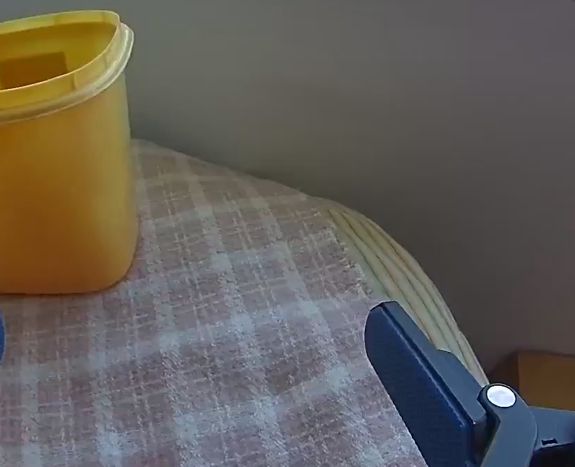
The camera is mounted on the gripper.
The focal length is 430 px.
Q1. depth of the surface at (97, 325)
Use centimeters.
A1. 22.6 cm

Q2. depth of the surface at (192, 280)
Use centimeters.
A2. 25.5 cm

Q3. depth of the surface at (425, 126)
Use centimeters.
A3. 34.2 cm

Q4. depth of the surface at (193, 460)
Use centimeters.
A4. 18.1 cm

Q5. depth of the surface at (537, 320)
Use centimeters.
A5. 48.3 cm

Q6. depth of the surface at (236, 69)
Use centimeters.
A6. 33.8 cm

